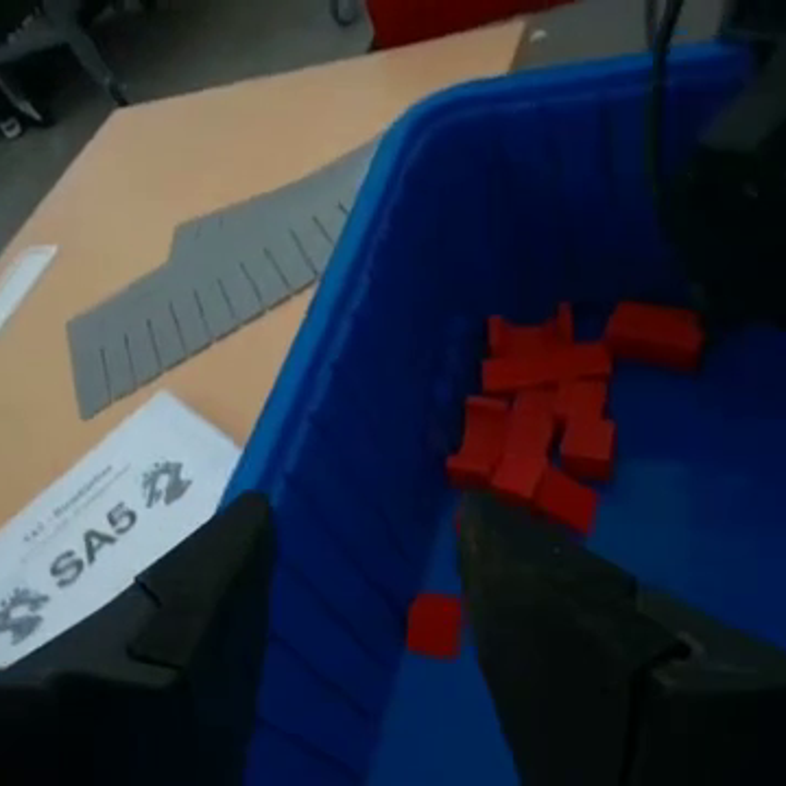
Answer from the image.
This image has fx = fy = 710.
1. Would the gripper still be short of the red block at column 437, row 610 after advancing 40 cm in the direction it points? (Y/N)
N
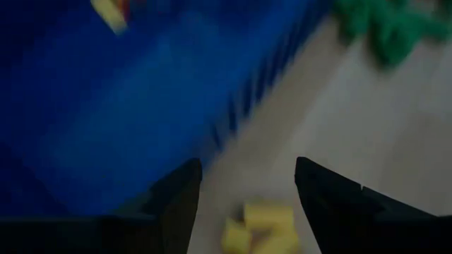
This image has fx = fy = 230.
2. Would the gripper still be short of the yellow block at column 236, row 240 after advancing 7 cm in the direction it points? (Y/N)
Y
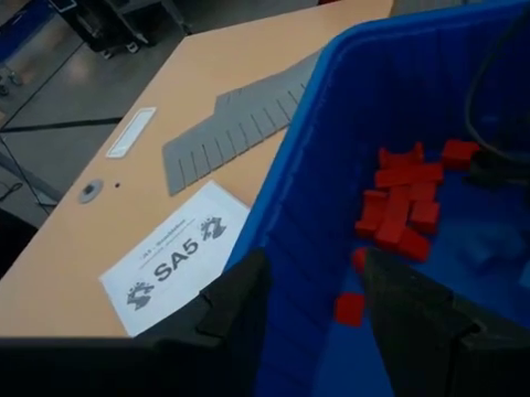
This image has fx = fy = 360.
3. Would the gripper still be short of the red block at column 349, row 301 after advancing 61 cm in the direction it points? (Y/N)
N
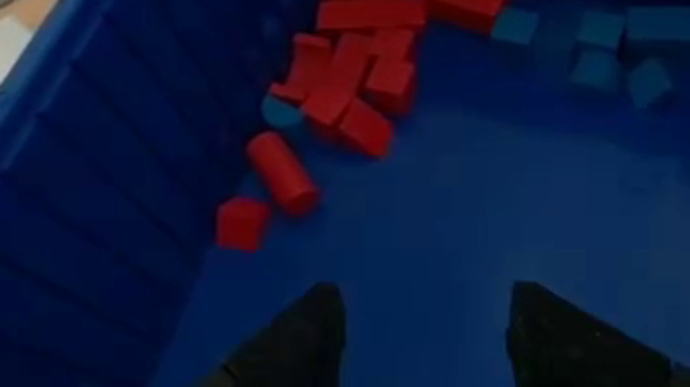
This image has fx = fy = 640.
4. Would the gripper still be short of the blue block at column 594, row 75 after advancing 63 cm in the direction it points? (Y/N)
N
